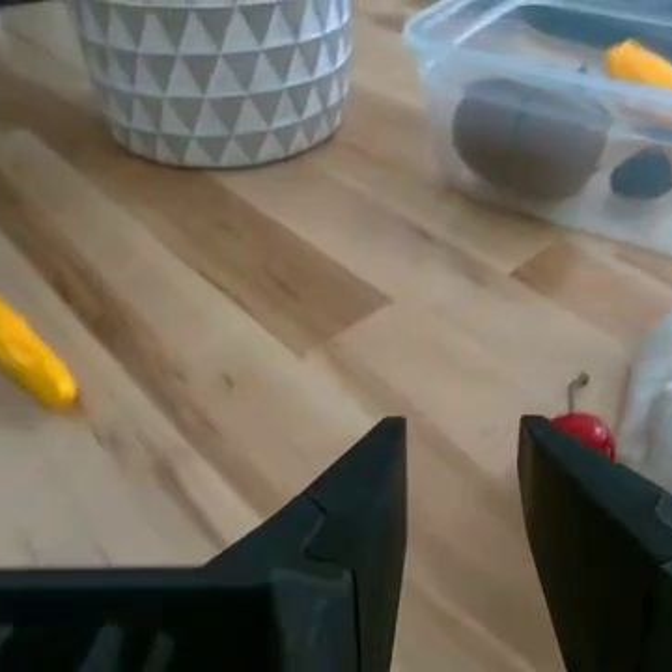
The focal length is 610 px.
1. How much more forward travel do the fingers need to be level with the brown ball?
15.3 centimetres
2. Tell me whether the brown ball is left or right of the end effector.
right
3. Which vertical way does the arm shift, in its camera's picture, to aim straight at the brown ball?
up
